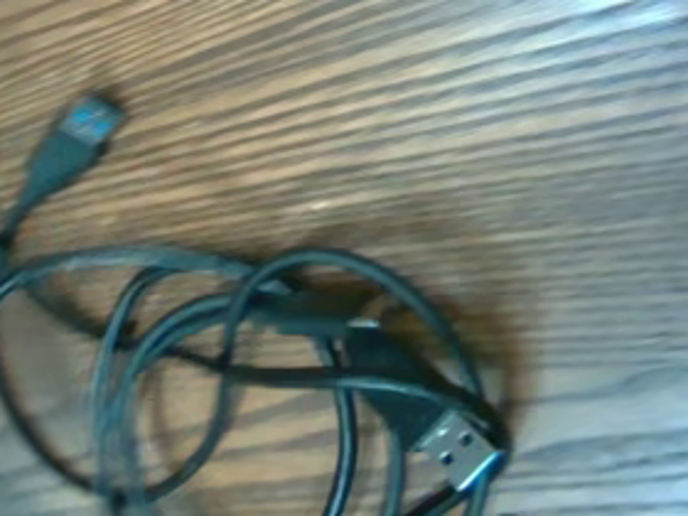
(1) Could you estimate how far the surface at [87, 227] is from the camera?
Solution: 233 mm
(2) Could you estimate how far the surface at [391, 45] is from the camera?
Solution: 177 mm
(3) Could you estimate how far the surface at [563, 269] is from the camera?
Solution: 177 mm
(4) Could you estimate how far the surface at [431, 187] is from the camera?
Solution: 184 mm
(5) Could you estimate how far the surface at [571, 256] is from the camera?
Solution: 176 mm
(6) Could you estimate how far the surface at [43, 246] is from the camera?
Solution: 244 mm
